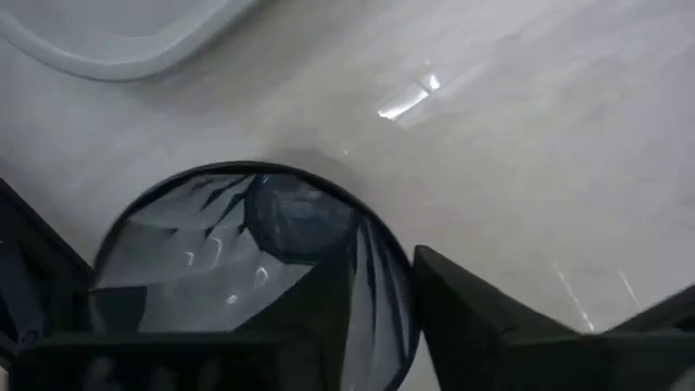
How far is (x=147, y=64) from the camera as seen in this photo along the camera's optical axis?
19.1cm

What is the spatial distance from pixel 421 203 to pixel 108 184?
0.19 meters

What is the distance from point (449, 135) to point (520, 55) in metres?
0.06

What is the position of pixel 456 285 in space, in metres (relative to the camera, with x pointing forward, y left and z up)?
(0.077, -0.023, -0.019)

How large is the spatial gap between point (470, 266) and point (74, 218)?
0.846 ft

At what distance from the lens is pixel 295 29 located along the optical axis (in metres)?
0.19

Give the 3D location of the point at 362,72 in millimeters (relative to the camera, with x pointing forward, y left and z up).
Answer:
(198, -7, 72)

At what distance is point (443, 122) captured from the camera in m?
0.21

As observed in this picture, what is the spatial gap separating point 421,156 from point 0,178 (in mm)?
253

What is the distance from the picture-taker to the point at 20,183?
0.21 m

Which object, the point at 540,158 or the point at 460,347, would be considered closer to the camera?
the point at 460,347

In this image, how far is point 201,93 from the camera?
0.651 ft

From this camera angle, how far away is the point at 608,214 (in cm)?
22.9

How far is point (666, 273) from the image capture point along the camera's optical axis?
244 mm

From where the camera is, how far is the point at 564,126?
0.691 ft
